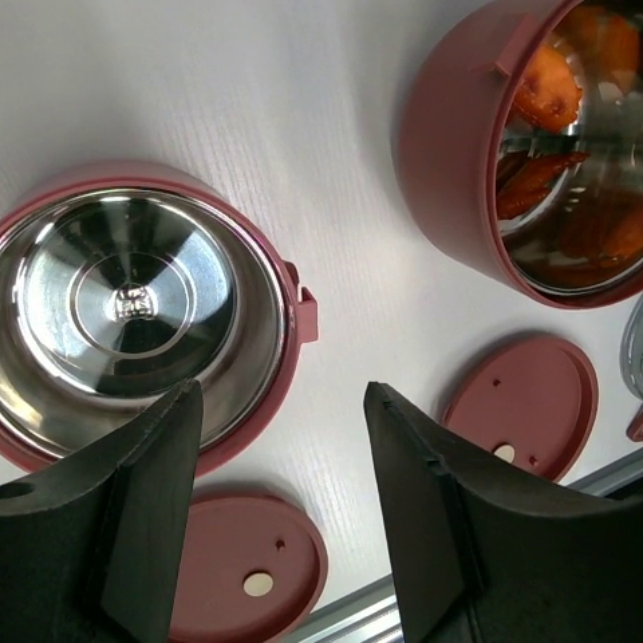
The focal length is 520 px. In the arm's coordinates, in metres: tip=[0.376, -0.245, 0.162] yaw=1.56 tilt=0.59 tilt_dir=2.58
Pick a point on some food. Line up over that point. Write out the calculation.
Food: pixel (549, 94)
Spot straight below the gripper: (201, 269)
Offset right in the picture ~ 0.186 m
Offset up in the picture ~ 0.089 m
Picture right, in the arm's axes = (cos(yaw), sin(yaw)) = (cos(1.56), sin(1.56)) = (0.011, 1.000)
Picture up, in the arm's axes = (-sin(yaw), cos(yaw)) = (-1.000, 0.011)
Move = offset right * picture right + offset up * picture up = 0.186 * (0.011, 1.000) + 0.089 * (-1.000, 0.011) = (-0.087, 0.187) m
New position = tip + move = (0.376, -0.245) + (-0.087, 0.187) = (0.289, -0.058) m
Distance to move = sqrt((-0.087)**2 + 0.187**2) = 0.206 m
Lined up already (within 0.02 m)? 0.206 >= 0.02, so no
